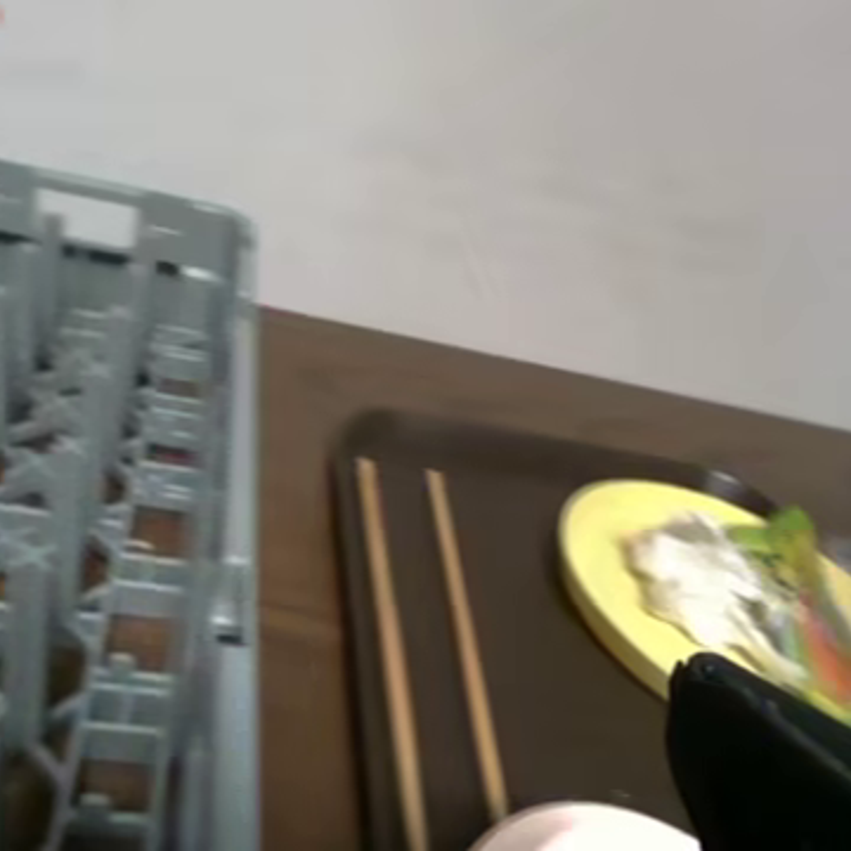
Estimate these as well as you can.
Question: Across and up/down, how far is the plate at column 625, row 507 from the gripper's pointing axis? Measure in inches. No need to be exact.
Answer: right: 7 inches, down: 7 inches

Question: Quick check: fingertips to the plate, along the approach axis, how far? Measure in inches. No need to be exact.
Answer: about 12 inches

